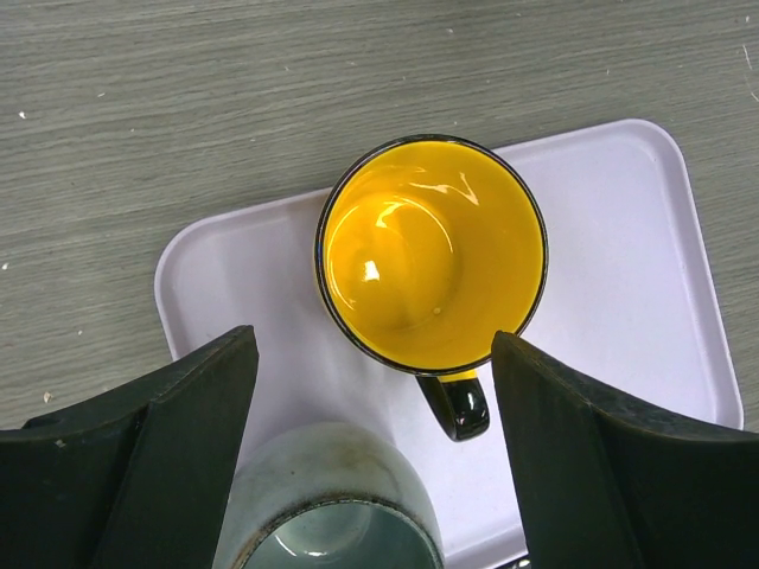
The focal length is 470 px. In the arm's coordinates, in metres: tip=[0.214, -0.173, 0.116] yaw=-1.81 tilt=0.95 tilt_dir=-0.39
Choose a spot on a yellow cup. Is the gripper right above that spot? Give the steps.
Yellow cup: pixel (431, 251)
Going straight down, the gripper lands at: (364, 336)
Offset right in the picture ~ 0.049 m
Offset up in the picture ~ 0.041 m
Picture right, in the arm's axes = (cos(yaw), sin(yaw)) = (cos(-1.81), sin(-1.81)) = (-0.237, -0.972)
Picture up, in the arm's axes = (-sin(yaw), cos(yaw)) = (0.972, -0.237)
Move = offset right * picture right + offset up * picture up = 0.049 * (-0.237, -0.972) + 0.041 * (0.972, -0.237) = (0.028, -0.057) m
New position = tip + move = (0.214, -0.173) + (0.028, -0.057) = (0.242, -0.230) m
Length of the move = sqrt(0.028**2 + (-0.057)**2) = 0.064 m
Lined up (within 0.02 m)? 0.064 >= 0.02, so no
